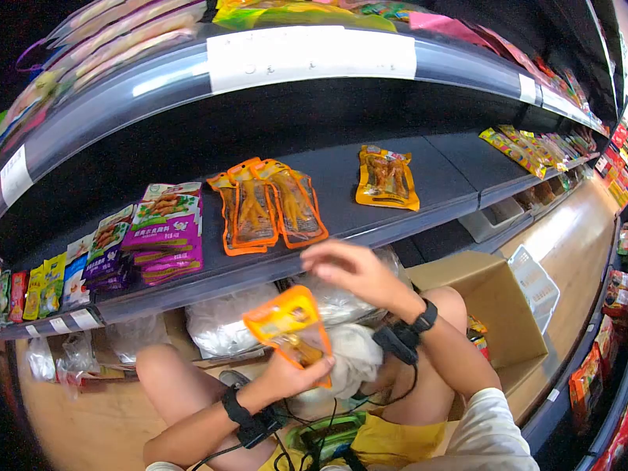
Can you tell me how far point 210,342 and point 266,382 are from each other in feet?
1.074

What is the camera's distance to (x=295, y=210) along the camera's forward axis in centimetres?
41.0

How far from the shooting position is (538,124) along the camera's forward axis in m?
0.850

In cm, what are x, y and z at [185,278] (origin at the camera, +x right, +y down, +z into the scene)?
(-21.4, 7.2, 35.6)

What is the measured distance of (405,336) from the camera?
0.966ft

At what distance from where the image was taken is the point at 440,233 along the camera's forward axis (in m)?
0.787

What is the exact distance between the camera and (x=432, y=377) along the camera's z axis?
283 millimetres

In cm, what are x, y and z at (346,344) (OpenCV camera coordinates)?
(3.8, 13.4, 27.5)

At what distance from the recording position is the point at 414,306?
27.9 cm

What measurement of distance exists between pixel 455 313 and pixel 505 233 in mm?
846

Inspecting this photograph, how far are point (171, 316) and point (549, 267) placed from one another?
1671 mm

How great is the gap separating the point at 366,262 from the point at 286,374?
0.171 metres

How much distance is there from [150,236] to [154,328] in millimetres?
444

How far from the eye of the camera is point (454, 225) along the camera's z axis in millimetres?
792

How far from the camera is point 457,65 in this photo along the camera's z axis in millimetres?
190

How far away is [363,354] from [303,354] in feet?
0.249

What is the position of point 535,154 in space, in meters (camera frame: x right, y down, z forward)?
(0.867, -0.316, 0.609)

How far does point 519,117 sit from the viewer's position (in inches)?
32.19
